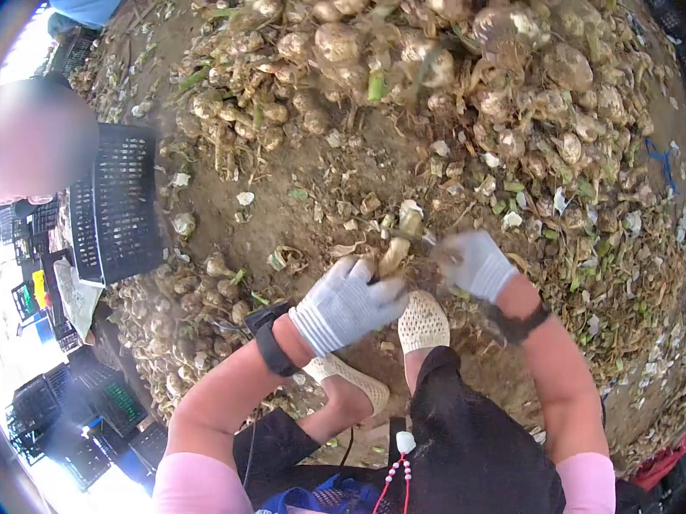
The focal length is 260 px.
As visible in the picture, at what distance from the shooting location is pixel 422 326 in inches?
17.06

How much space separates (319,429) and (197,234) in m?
0.542

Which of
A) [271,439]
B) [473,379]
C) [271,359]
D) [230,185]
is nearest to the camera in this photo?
[271,359]

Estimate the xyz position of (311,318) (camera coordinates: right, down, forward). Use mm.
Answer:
(-35, 67, 281)

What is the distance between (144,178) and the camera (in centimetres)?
57.5

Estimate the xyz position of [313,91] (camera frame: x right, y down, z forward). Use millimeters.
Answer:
(-59, -311, 422)

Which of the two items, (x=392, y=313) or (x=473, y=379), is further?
(x=473, y=379)

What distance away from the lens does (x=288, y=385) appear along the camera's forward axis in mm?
649

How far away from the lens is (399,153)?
1.400 ft

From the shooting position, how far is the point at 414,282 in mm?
464

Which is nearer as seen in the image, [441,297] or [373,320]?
[373,320]

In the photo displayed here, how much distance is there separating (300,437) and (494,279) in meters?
0.437

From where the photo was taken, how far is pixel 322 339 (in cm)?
28.0

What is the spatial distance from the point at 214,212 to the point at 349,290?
45.7cm

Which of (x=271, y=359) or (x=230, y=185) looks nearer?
(x=271, y=359)

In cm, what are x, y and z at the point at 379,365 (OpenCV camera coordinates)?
(7.5, 23.1, 52.0)

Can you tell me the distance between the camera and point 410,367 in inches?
17.29

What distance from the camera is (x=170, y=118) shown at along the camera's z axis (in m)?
0.555

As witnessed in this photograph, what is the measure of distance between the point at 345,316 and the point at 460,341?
1.003ft

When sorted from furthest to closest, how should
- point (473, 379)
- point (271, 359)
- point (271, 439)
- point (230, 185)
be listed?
1. point (230, 185)
2. point (473, 379)
3. point (271, 439)
4. point (271, 359)

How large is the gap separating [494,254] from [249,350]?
323 mm

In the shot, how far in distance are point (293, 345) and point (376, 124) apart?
0.379 meters

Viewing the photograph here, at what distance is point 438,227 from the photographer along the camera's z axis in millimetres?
428
